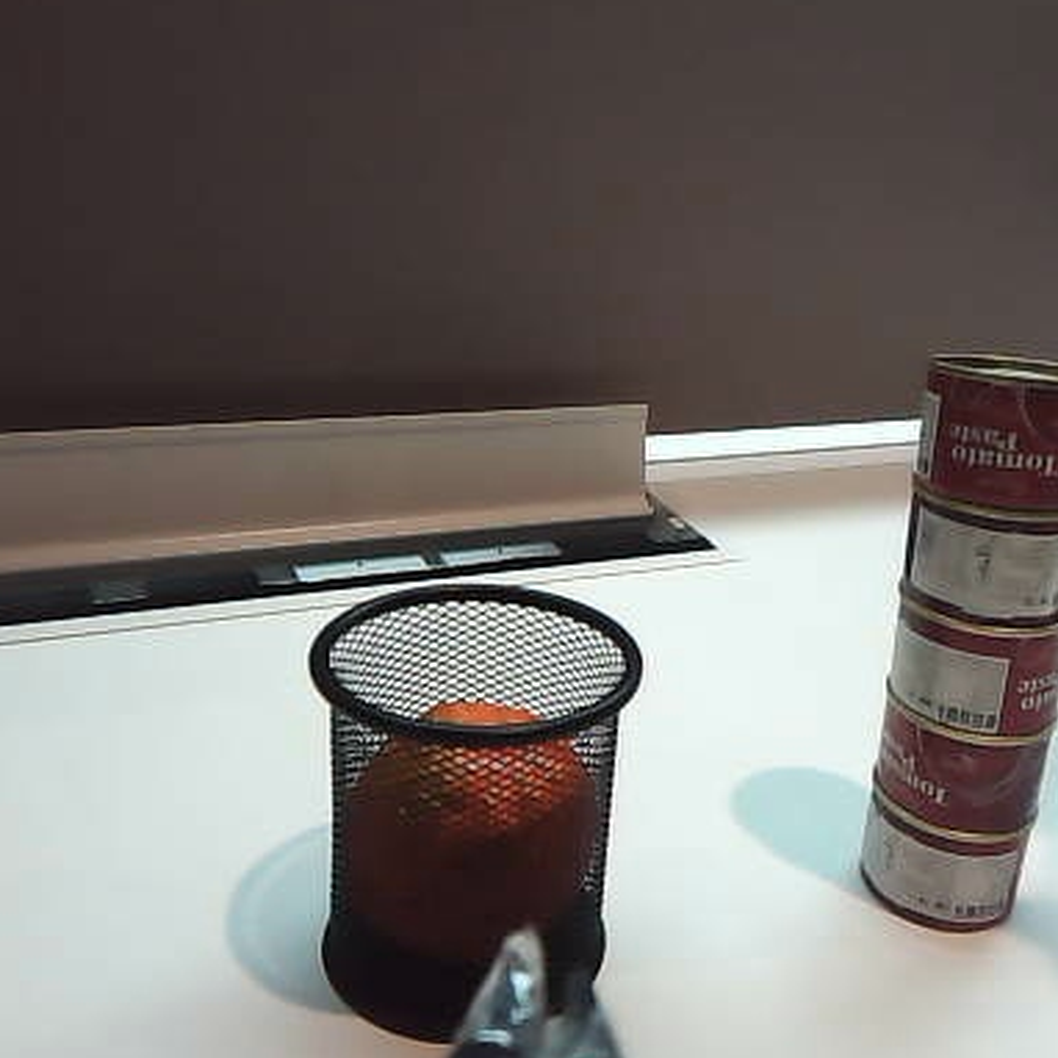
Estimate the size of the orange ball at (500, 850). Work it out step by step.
Real size ~ 6.7 cm
Opposite edges: (344, 850), (591, 850)
Size in pixels = 591 - 344 = 247 px
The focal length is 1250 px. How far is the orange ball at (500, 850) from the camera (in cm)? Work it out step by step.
Depth = focal length * real size / size in pixels = 1250 * 6.7 / 247 = 33.9 cm
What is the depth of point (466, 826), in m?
0.325
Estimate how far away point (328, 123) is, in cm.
63.8
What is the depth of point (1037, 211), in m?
0.857
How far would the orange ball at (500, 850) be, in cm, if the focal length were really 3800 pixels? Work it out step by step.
Depth = focal length * real size / size in pixels = 3800 * 6.7 / 247 = 103.1 cm
